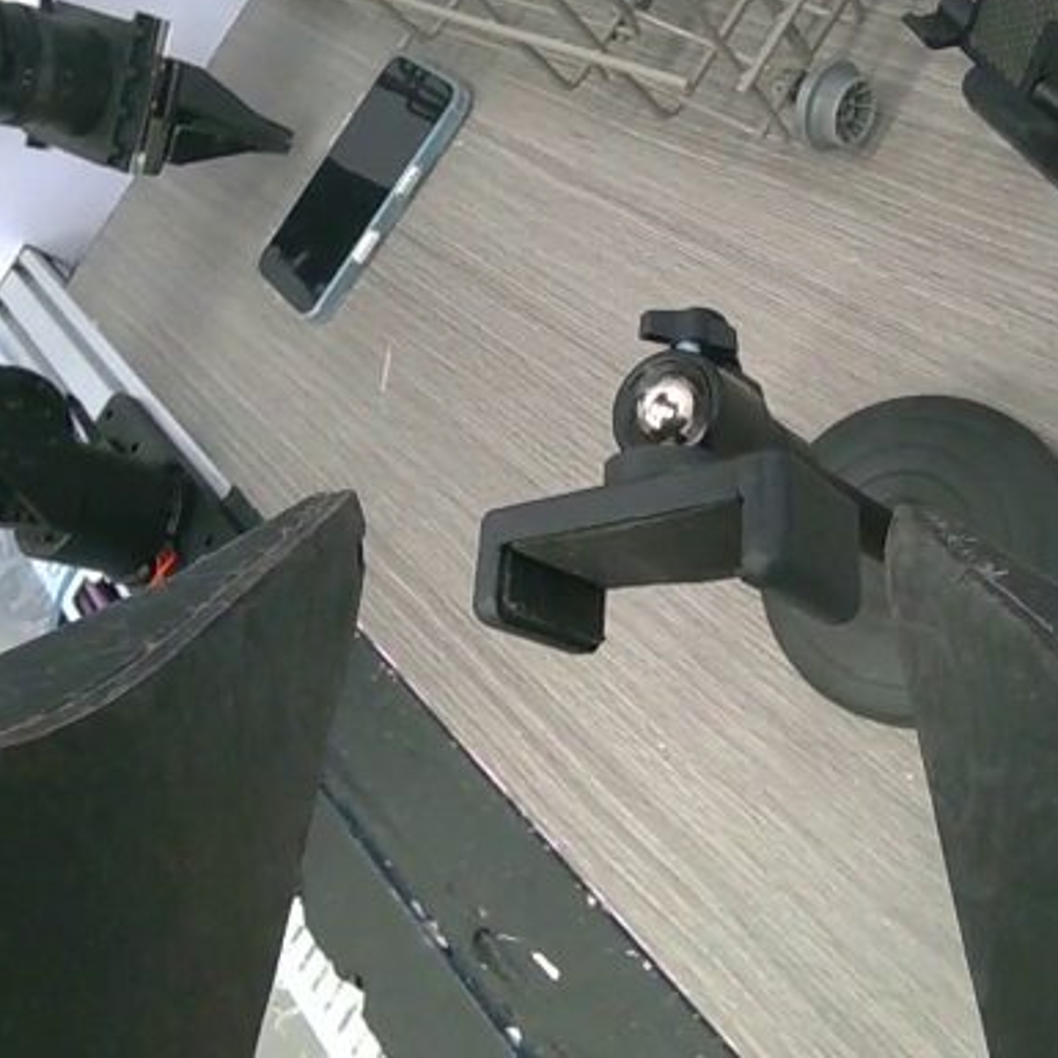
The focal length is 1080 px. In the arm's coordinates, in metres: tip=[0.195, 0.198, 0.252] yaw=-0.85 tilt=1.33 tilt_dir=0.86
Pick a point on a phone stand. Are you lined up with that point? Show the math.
Phone stand: pixel (710, 496)
Where the gripper would land, going straight down: (753, 592)
Gap right in the picture ≈ -0.006 m
Gap up in the picture ≈ 0.017 m
Picture right, in the arm's axes = (cos(yaw), sin(yaw)) = (cos(-0.85), sin(-0.85)) = (0.660, -0.751)
Picture up, in the arm's axes = (-sin(yaw), cos(yaw)) = (0.751, 0.660)
Move = gap right · picture right + gap up · picture up = -0.006 · (0.660, -0.751) + 0.017 · (0.751, 0.660) = (0.009, 0.016) m
Target = tip + move = (0.195, 0.198) + (0.009, 0.016) = (0.204, 0.214) m
Distance to move = √(0.009² + 0.016²) = 0.018 m
Lined up (within 0.02 m)? 0.018 < 0.02, so yes
